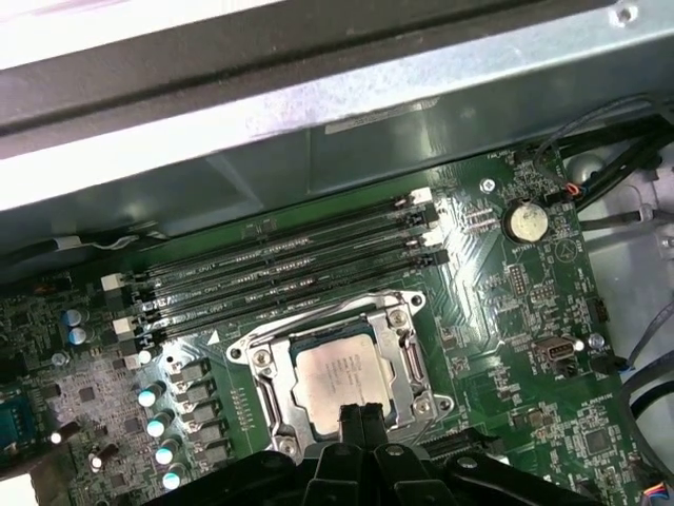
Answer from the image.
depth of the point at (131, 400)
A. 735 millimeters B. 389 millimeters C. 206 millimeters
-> C
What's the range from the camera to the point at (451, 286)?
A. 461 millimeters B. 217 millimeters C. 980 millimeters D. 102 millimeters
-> B
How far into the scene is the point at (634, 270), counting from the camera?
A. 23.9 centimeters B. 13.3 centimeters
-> A
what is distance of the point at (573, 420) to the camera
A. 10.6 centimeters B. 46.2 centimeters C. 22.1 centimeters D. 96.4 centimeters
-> C
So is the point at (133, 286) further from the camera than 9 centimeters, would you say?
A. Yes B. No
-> A
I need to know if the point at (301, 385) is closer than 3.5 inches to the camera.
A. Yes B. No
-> B
